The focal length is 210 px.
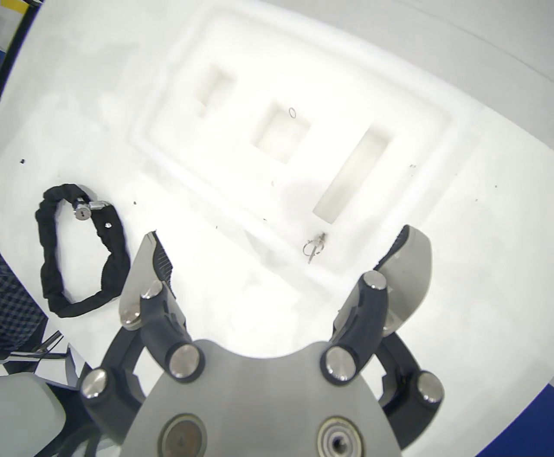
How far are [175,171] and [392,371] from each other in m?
0.274

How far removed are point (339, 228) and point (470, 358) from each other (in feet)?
0.675

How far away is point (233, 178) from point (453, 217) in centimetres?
23.0

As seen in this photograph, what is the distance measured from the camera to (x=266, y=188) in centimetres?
21.1

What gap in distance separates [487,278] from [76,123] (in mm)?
594

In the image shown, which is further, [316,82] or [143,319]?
[316,82]

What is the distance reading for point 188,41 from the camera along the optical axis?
0.857 ft

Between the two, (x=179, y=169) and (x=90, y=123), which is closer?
(x=179, y=169)

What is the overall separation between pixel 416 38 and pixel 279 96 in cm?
14.9

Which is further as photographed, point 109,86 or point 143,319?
point 109,86

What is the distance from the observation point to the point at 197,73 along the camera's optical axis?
0.234m

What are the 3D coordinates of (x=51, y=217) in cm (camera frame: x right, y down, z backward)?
(-36.5, -0.6, -32.8)

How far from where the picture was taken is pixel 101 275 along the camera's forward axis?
0.279m

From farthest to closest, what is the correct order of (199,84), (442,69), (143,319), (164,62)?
(164,62) > (199,84) > (442,69) > (143,319)

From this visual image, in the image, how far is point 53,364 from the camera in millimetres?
714

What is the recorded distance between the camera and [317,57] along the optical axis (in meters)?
0.197

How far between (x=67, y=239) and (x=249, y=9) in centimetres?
43.1

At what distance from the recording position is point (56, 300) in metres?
0.315

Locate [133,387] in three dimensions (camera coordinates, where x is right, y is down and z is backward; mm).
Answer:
(-48, 59, -69)

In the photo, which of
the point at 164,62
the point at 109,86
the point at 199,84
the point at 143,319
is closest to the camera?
the point at 143,319

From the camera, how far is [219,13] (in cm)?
24.1

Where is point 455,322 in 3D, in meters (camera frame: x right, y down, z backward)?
(0.198, 0.107, -0.200)

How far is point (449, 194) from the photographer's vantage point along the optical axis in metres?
0.195
